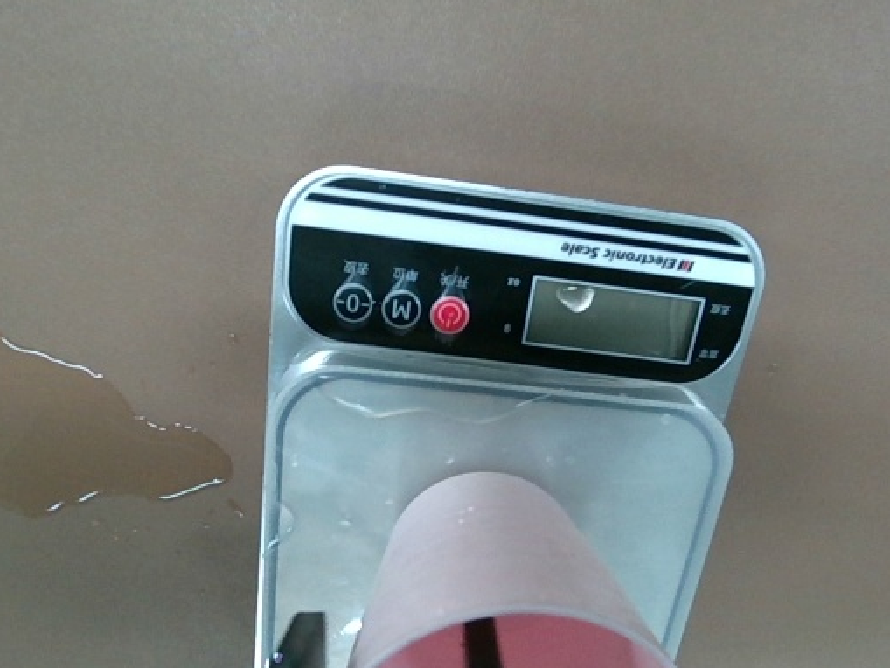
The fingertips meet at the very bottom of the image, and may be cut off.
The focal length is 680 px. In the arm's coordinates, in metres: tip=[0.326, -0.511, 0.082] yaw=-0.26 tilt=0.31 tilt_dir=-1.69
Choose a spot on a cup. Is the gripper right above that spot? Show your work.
Cup: at (500, 567)
Where the gripper would land: (394, 547)
Gap right in the image ≈ 0.026 m
Gap up in the image ≈ 0.029 m (as if seen from straight overhead; perspective puts the point's pixel below the landing spot)
Image right, in the arm's axes = (cos(yaw), sin(yaw)) = (cos(-0.26), sin(-0.26)) = (0.966, -0.257)
Image up, in the arm's axes = (-sin(yaw), cos(yaw)) = (0.257, 0.966)
Move = gap right · image right + gap up · image up = 0.026 · (0.966, -0.257) + 0.029 · (0.257, 0.966) = (0.033, 0.021) m
New position = tip + move = (0.326, -0.511) + (0.033, 0.021) = (0.359, -0.490) m
Length of the move = √(0.033² + 0.021²) = 0.039 m
Lined up (within 0.02 m)? 0.039 ≥ 0.02, so no
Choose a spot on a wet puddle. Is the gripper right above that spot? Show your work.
Wet puddle: at (48, 427)
Where the gripper would land: (394, 547)
Gap right in the image ≈ -0.118 m
Gap up in the image ≈ 0.024 m
Image right, in the arm's axes = (cos(yaw), sin(yaw)) = (cos(-0.26), sin(-0.26)) = (0.966, -0.257)
Image up, in the arm's axes = (-sin(yaw), cos(yaw)) = (0.257, 0.966)
Move = gap right · image right + gap up · image up = -0.118 · (0.966, -0.257) + 0.024 · (0.257, 0.966) = (-0.108, 0.054) m
New position = tip + move = (0.326, -0.511) + (-0.108, 0.054) = (0.218, -0.457) m
Length of the move = √((-0.108)² + 0.054²) = 0.121 m
Lined up (within 0.02 m)? 0.121 ≥ 0.02, so no
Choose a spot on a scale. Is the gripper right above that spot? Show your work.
Scale: at (518, 331)
Where the gripper would land: (394, 547)
Gap right in the image ≈ 0.040 m
Gap up in the image ≈ 0.060 m
Image right, in the arm's axes = (cos(yaw), sin(yaw)) = (cos(-0.26), sin(-0.26)) = (0.966, -0.257)
Image up, in the arm's axes = (-sin(yaw), cos(yaw)) = (0.257, 0.966)
Move = gap right · image right + gap up · image up = 0.040 · (0.966, -0.257) + 0.060 · (0.257, 0.966) = (0.054, 0.048) m
New position = tip + move = (0.326, -0.511) + (0.054, 0.048) = (0.380, -0.463) m
Length of the move = √(0.054² + 0.048²) = 0.072 m
Lined up (within 0.02 m)? 0.072 ≥ 0.02, so no
